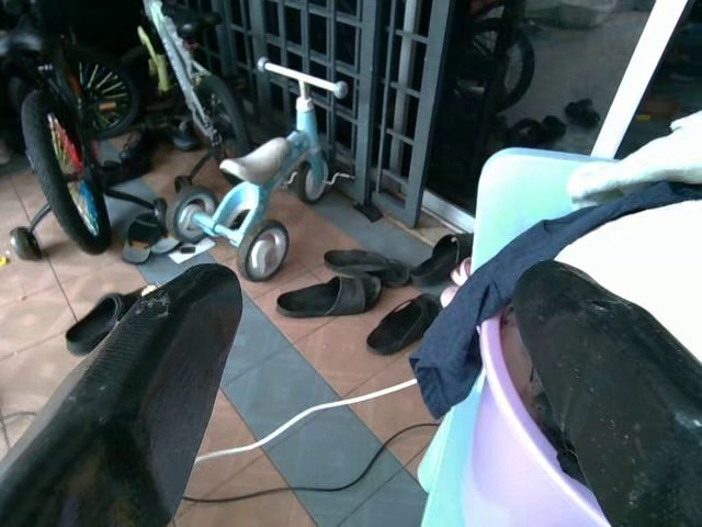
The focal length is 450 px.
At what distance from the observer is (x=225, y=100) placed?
132.0 centimetres

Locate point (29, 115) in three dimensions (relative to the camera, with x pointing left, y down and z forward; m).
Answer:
(0.759, -0.341, 1.025)

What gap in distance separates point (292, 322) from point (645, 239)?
2.972ft

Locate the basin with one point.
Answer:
(498, 439)

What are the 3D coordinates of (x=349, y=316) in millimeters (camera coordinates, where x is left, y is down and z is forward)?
(13, 138, 1119)

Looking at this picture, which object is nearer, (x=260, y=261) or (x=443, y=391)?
(x=443, y=391)

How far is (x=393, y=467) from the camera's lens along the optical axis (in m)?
0.852

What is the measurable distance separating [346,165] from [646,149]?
119.6 centimetres

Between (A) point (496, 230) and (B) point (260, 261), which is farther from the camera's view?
(B) point (260, 261)

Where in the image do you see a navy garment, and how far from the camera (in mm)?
[483, 318], 334 mm

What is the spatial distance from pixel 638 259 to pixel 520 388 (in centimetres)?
11.2

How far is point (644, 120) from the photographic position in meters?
0.949

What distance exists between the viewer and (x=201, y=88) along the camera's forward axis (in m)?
1.454

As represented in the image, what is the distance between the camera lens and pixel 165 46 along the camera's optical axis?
153.9 cm

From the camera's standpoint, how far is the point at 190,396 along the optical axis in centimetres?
7.3

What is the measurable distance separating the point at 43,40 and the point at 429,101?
988 millimetres

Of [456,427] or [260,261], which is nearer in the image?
[456,427]

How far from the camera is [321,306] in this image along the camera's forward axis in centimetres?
110.4

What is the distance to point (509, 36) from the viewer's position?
1047mm
